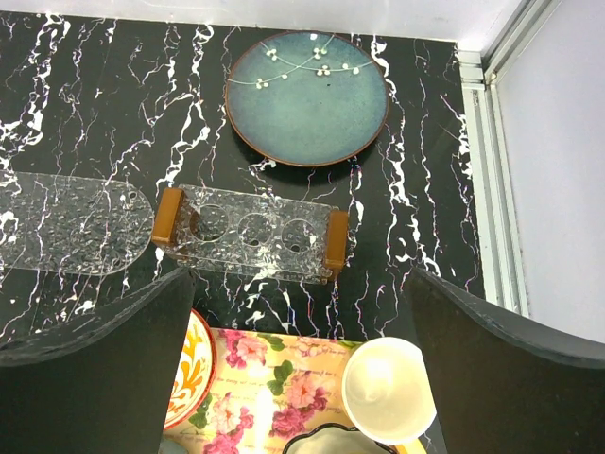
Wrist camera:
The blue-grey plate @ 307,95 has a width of 21.1 cm.
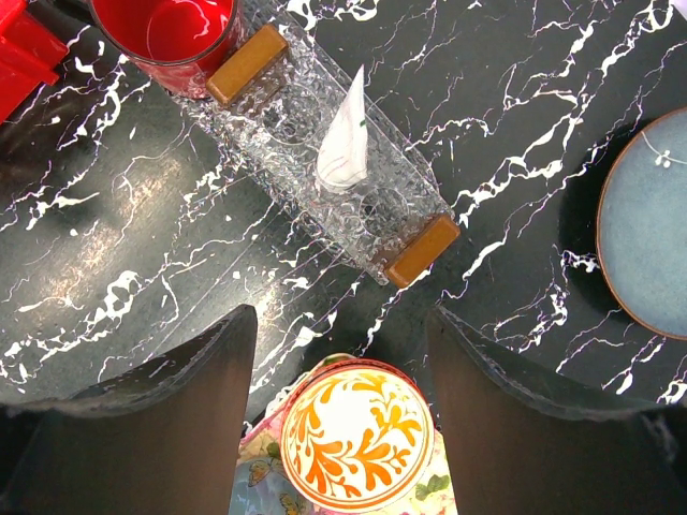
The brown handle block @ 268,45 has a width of 2.0 cm.
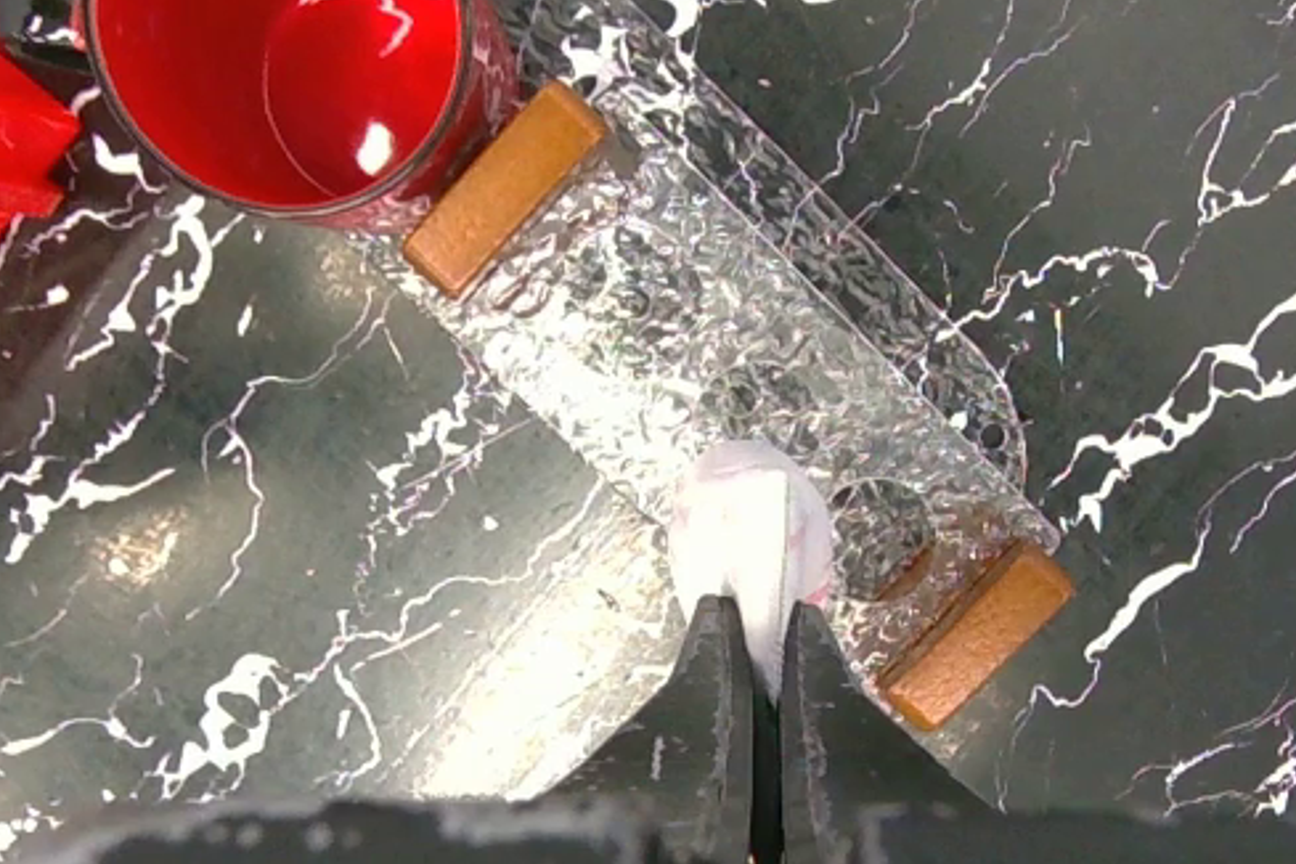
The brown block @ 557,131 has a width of 1.8 cm.
